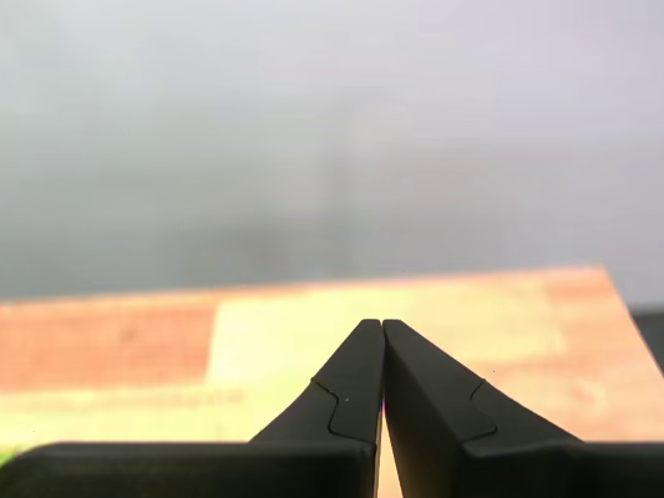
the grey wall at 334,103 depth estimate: 0.900 m
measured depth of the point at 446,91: 0.886 m
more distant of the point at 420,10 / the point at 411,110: the point at 411,110
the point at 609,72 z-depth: 0.857 m
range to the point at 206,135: 0.930 m
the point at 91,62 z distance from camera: 0.822 m
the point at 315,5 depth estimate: 0.778 m
